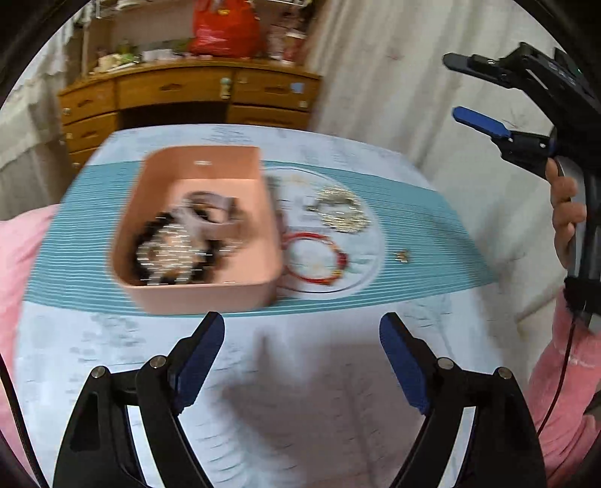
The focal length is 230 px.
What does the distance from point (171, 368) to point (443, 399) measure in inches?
3.62

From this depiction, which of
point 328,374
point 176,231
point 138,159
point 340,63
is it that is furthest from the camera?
point 340,63

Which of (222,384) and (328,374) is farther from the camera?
(328,374)

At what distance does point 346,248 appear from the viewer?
24.6 cm

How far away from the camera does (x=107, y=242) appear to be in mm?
173

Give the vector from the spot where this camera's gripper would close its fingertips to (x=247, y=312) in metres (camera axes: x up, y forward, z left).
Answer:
(-0.011, 0.045, 0.041)

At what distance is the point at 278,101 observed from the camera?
2.586ft

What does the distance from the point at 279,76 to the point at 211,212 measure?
2.669 feet

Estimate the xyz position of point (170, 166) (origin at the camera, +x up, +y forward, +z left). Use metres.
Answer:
(0.102, 0.225, 0.150)

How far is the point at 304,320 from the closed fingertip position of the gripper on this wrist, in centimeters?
5.7

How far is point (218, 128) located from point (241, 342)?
364 mm

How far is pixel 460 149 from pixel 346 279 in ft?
1.267

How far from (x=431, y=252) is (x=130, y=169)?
43.6cm

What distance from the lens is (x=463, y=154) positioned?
0.342 meters

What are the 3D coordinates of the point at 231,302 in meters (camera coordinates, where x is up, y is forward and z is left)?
(-0.034, 0.158, 0.049)

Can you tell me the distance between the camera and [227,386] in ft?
0.449

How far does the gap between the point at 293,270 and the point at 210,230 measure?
3.25 inches

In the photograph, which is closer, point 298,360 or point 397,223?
point 298,360

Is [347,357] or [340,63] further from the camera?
[340,63]

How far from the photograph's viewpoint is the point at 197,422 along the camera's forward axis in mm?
114

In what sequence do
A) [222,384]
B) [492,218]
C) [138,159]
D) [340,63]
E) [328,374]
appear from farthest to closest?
[340,63] > [492,218] > [138,159] > [328,374] > [222,384]

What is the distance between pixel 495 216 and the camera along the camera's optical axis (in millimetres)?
308

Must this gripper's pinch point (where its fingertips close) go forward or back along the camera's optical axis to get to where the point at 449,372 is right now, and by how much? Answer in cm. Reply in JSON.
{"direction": "back", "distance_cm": 6.8}

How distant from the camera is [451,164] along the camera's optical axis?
0.381 m

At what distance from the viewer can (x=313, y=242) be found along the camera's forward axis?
239 millimetres

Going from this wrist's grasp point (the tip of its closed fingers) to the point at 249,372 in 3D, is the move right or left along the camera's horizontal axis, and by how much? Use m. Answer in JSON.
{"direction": "left", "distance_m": 0.036}

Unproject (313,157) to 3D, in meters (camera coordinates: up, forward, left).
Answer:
(0.161, 0.357, -0.024)
